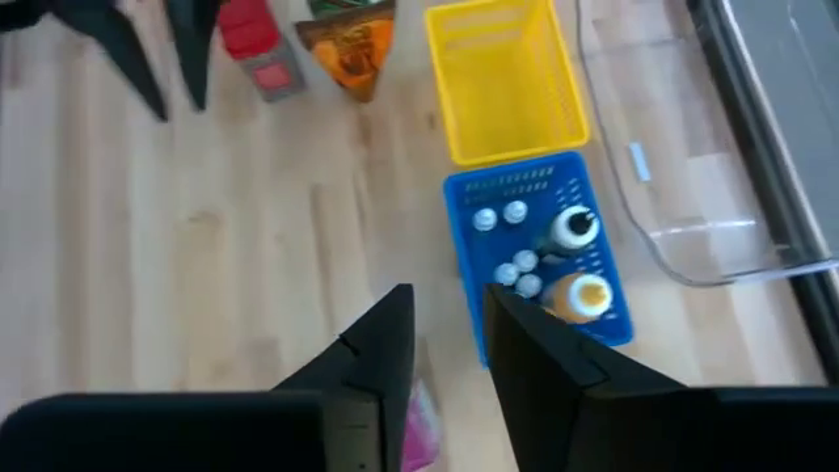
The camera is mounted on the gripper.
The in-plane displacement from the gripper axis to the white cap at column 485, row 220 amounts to 4.4 cm right and 5.6 cm down.
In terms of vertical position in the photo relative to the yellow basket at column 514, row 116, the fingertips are further down.
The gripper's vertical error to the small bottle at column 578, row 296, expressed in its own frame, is 7.9 cm down.
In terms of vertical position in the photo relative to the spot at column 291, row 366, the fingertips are further up.
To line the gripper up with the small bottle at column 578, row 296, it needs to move 9.4 cm right.
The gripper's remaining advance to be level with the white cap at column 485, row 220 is 23.2 cm.
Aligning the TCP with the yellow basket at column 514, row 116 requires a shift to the right.
